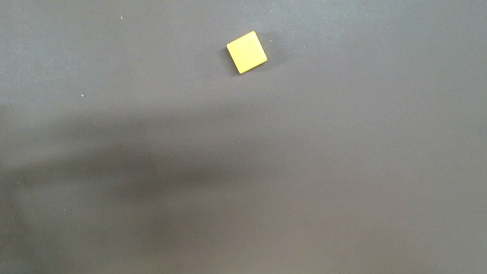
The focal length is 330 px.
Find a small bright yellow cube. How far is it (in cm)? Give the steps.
Position in the image: (247, 54)
Opposite edges: (240, 38), (254, 66)
Span in the image = √((254 - 240)² + (66 - 38)²) = 31 px
Actual span ≈ 4.9 cm
Distance from the camera = focal length × actual span / span in the image = 330 × 4.9 / 31 = 52.2 cm
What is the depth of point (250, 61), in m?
0.522
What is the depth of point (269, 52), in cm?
55.8
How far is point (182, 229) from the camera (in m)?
0.665
